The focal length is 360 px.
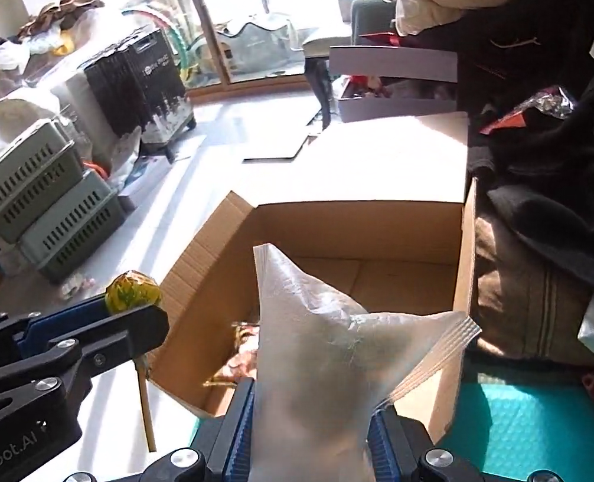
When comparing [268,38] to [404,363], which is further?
[268,38]

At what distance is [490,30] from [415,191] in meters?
0.36

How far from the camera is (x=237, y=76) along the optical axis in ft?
7.46

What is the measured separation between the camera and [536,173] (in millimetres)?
324

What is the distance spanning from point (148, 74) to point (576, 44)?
168.2cm

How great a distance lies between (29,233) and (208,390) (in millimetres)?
1183

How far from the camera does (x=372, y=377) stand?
96mm

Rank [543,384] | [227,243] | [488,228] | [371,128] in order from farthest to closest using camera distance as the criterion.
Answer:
[371,128] > [227,243] > [488,228] > [543,384]

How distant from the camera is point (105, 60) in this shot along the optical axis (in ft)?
4.43

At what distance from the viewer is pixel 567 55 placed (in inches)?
12.47

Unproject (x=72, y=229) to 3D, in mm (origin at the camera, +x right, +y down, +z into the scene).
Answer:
(-868, -75, 1225)

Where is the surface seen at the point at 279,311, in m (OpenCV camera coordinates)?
(-0.006, 0.022, 0.112)

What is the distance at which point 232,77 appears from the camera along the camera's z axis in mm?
2222

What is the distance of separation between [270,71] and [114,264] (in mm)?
1630

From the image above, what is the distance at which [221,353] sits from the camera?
1.185 ft

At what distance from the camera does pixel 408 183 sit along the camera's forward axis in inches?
14.08

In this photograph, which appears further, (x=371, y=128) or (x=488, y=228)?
(x=371, y=128)

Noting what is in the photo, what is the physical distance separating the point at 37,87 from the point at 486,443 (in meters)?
2.08

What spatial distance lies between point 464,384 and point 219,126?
5.962 feet

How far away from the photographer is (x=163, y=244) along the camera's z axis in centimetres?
123.4

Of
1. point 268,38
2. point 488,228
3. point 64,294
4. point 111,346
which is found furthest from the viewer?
point 268,38

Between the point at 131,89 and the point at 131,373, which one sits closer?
the point at 131,373

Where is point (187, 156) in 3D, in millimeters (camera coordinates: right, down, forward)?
(-529, -423, 1688)
